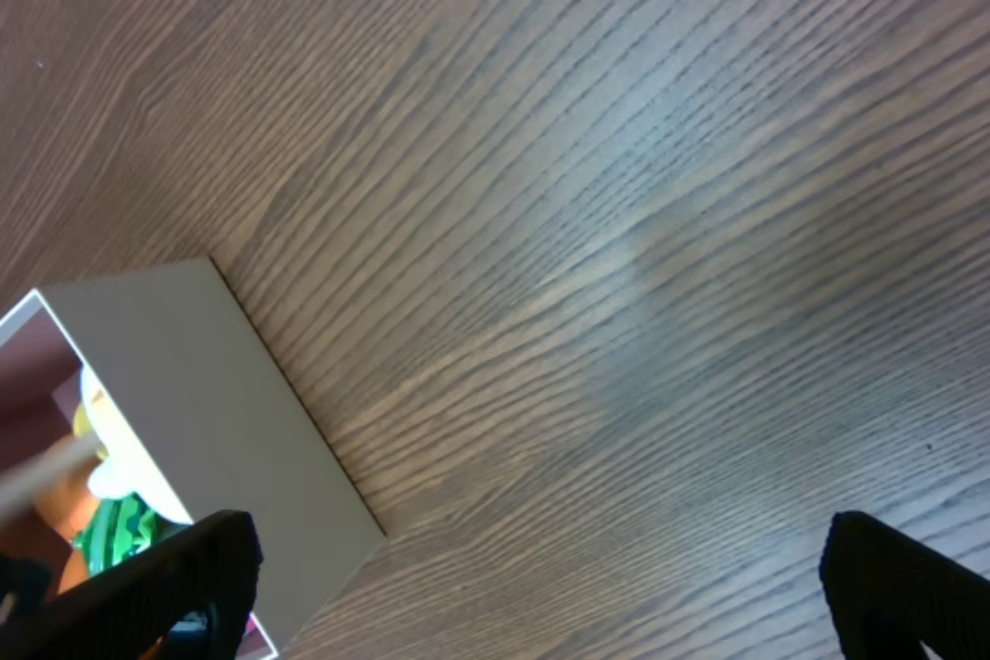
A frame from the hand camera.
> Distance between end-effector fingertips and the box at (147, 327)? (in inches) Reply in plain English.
Measured at the fingertips, my distance to the box at (147, 327) is 10.2 in.
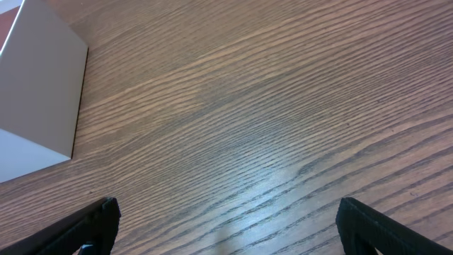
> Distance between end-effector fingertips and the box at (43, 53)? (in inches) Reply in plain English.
Measured at the fingertips, my distance to the box at (43, 53) is 10.9 in.
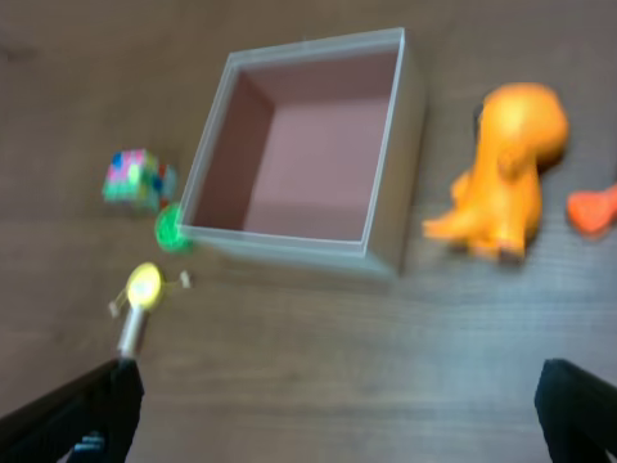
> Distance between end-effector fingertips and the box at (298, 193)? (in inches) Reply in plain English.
Measured at the fingertips, my distance to the box at (298, 193) is 14.3 in.
